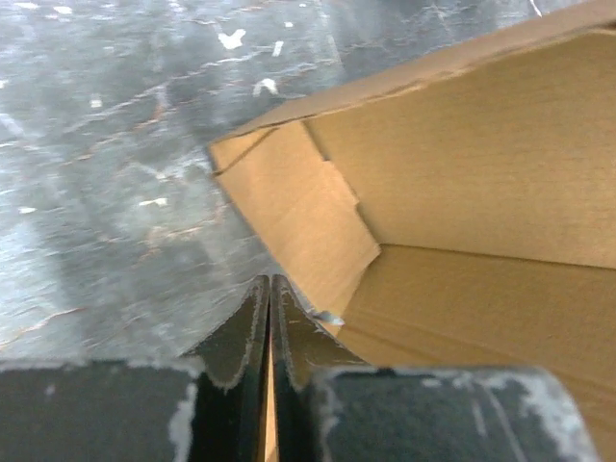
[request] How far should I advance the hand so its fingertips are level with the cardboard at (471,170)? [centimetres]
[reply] 3.1
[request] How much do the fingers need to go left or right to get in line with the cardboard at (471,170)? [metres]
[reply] right: 0.073
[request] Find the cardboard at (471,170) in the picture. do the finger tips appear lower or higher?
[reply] lower
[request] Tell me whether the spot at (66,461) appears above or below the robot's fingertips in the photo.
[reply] below
